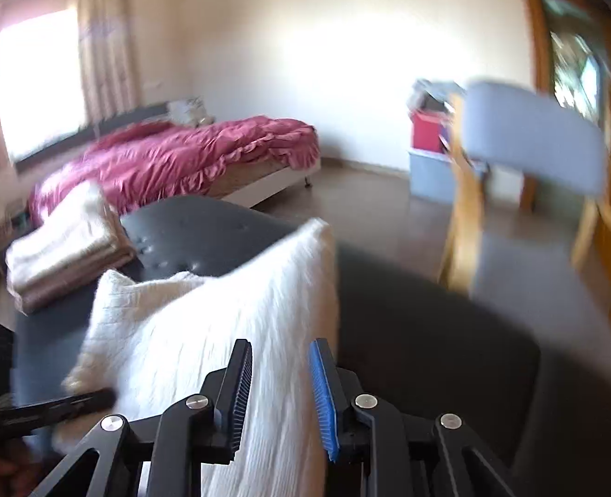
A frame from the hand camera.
Input: Estimate the distance between the camera and the surface at [69, 77]. Answer in m.
Output: 1.67 m
Input: Estimate the distance between the camera and the surface at [238, 114]. Answer in m.
Output: 2.81 m
Input: Estimate the distance between the camera and the surface at [38, 283]. Answer in m.
Output: 0.29 m
